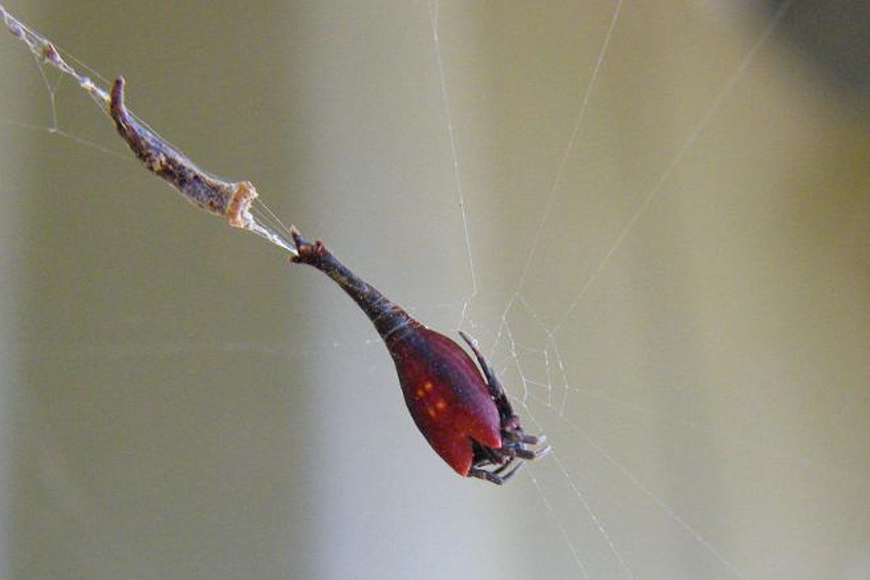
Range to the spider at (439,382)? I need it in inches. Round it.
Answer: About 2 inches.
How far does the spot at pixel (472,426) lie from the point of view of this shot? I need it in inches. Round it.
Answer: About 2 inches.
